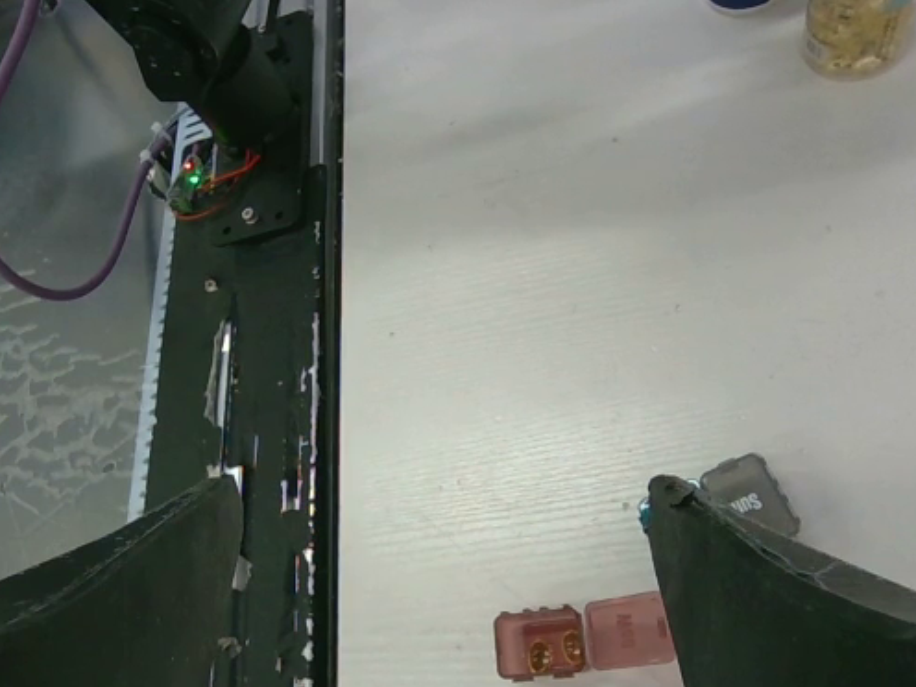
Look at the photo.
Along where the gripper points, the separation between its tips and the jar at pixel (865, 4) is 0.28m.
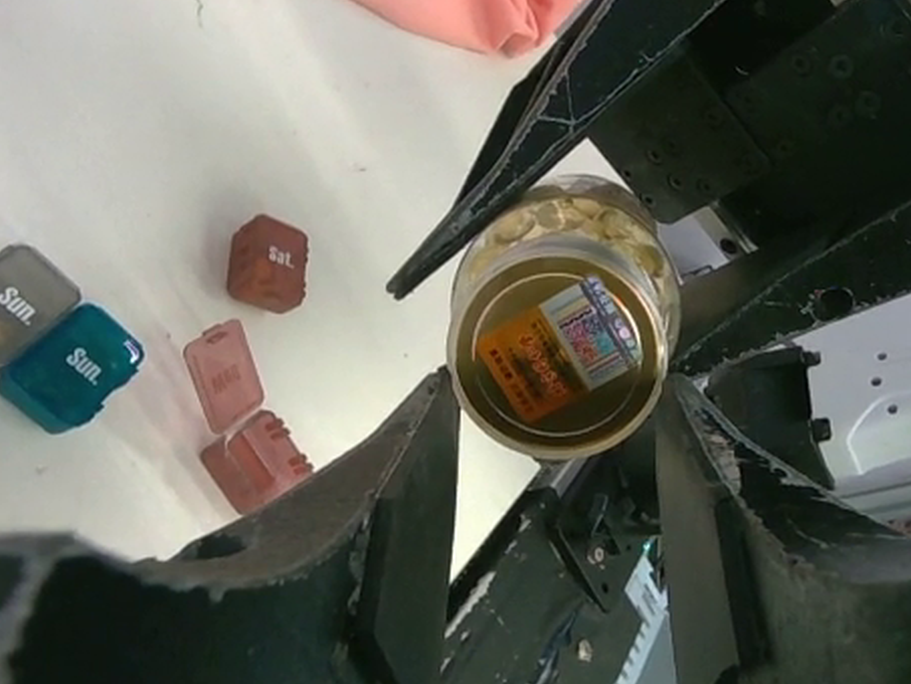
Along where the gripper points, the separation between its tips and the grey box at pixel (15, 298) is 0.08m.
